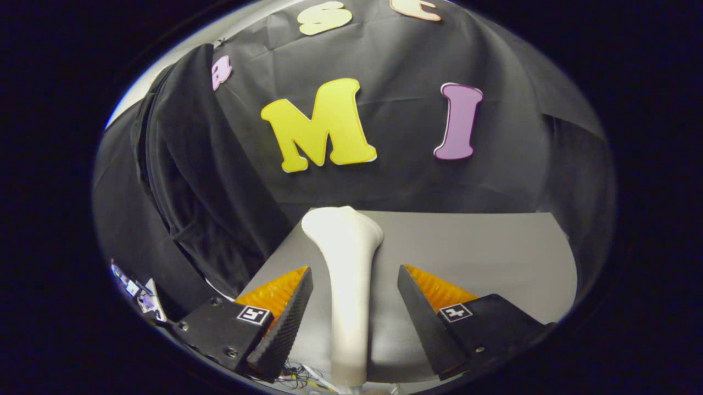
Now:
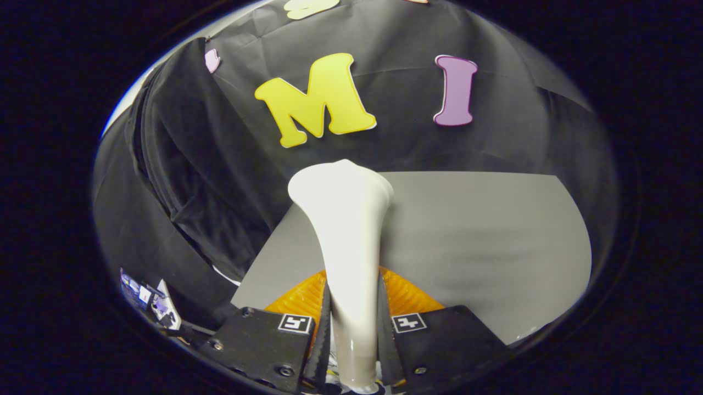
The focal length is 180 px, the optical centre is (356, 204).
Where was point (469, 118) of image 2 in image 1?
[469, 151]
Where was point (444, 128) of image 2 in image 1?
[443, 162]
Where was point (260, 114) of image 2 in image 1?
[264, 135]
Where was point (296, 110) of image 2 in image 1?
[300, 136]
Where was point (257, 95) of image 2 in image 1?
[263, 115]
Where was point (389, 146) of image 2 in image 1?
[388, 178]
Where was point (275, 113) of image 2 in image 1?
[279, 136]
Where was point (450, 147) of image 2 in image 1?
[448, 180]
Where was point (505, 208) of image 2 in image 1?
[494, 249]
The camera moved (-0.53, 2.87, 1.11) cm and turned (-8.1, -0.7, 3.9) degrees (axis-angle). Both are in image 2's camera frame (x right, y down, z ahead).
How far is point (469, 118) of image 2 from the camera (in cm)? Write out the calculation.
In image 1: (469, 151)
Lens distortion: too large to triangulate
Depth by eye ≈ 45.9 cm
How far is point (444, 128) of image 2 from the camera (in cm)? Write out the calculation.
In image 1: (443, 162)
Lens distortion: too large to triangulate
Depth by eye ≈ 50.4 cm
